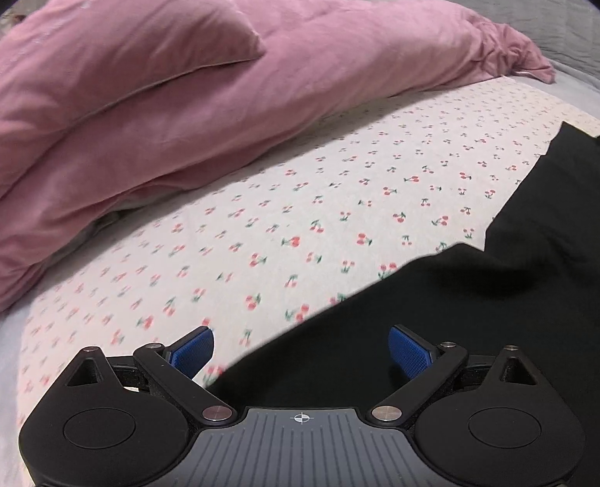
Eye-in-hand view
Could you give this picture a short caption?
Gripper above a rumpled bed
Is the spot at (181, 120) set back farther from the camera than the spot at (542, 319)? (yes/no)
Yes.
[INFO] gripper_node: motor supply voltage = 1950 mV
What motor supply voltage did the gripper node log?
The gripper node logged a motor supply voltage of 1950 mV.
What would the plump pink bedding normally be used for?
Keeping warm while sleeping
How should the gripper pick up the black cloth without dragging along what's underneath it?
Pinch a raised fold of the black cloth and lift it gently straight up.
